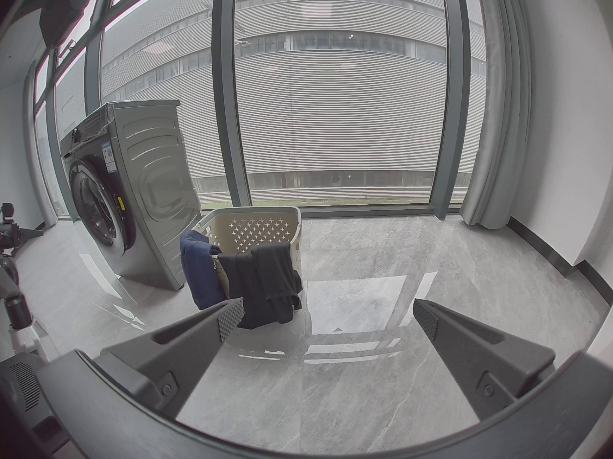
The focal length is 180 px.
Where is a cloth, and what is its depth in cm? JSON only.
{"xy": [272, 259], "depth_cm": 45.5}
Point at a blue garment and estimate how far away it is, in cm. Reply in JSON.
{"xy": [197, 251], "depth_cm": 45.1}
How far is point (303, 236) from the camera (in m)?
1.107
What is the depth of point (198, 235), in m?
0.561
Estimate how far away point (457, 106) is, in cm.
91.6
